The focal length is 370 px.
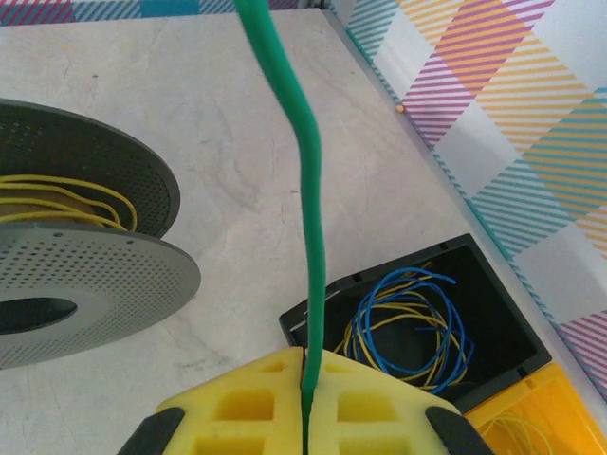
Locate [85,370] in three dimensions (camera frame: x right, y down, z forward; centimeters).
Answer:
(-16.6, 11.0, 28.8)

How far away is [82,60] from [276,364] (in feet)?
1.60

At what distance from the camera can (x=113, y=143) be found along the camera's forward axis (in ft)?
0.66

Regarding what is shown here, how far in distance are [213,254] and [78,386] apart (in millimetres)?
149

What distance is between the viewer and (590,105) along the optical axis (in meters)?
0.34

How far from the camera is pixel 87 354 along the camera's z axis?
0.962 ft

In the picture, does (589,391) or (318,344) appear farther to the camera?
(589,391)

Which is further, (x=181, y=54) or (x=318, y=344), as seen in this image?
(x=181, y=54)

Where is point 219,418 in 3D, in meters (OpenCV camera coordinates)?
(-0.014, 0.034, 0.067)

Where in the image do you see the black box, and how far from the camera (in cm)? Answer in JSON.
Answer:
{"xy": [340, 318], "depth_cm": 34.2}

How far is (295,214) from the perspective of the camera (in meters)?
0.40

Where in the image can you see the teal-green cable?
[308,189]

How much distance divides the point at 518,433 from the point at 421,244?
19.5 cm

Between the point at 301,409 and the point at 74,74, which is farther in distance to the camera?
the point at 74,74

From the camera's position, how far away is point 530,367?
28.4cm

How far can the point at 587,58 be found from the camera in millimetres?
329

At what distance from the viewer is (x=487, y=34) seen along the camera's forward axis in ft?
1.32

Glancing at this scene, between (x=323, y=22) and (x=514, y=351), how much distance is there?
1.715ft

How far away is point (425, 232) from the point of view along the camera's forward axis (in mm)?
425
